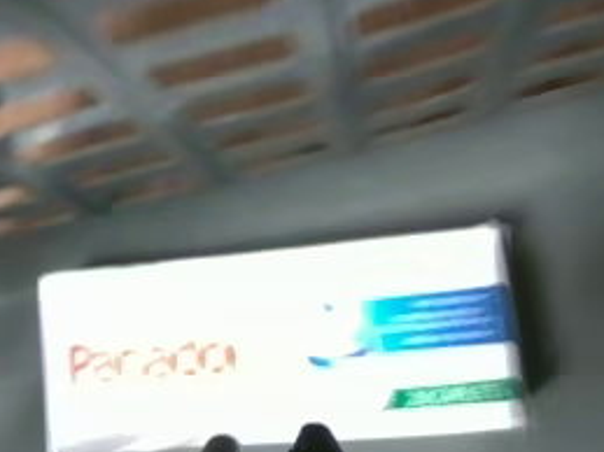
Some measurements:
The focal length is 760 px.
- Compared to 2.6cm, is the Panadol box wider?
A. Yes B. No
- A. Yes
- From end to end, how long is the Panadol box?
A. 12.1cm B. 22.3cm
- A. 12.1cm
